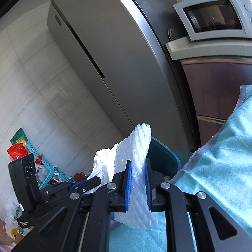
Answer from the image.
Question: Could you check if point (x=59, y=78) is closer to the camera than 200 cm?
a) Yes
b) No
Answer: a

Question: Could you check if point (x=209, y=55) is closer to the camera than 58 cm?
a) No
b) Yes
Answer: b

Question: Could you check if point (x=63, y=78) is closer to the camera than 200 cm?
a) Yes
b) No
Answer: a

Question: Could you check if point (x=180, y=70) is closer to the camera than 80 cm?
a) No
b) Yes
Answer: b

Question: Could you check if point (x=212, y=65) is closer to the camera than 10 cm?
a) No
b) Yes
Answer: a

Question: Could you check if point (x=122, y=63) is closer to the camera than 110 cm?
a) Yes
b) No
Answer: a

